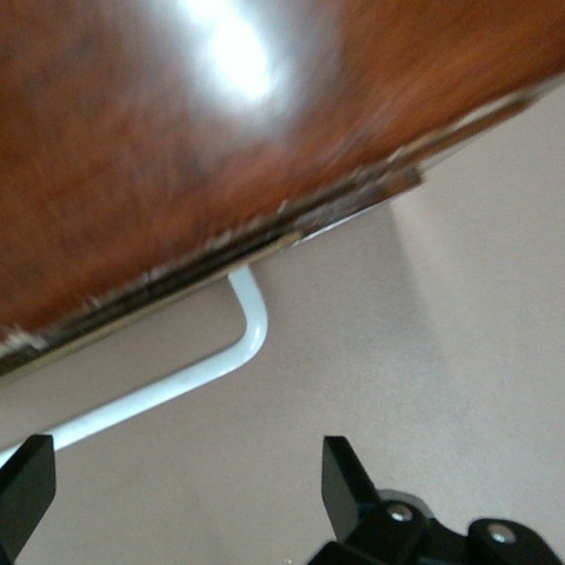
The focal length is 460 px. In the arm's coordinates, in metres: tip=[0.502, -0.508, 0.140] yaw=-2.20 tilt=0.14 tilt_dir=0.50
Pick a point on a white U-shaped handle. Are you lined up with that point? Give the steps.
White U-shaped handle: pixel (190, 383)
Going straight down, the gripper lands at: (229, 372)
Error right in the image: about -0.028 m
Error up in the image: about -0.008 m
Image right, in the arm's axes = (cos(yaw), sin(yaw)) = (cos(-2.20), sin(-2.20)) = (-0.589, -0.808)
Image up, in the arm's axes = (-sin(yaw), cos(yaw)) = (0.808, -0.589)
Move = error right * image right + error up * image up = -0.028 * (-0.589, -0.808) + (-0.008) * (0.808, -0.589) = (0.010, 0.027) m
Target = tip + move = (0.502, -0.508) + (0.010, 0.027) = (0.512, -0.481) m
Length of the move = sqrt(0.010^2 + 0.027^2) = 0.029 m
Lined up (within 0.02 m)? 0.029 >= 0.02, so no
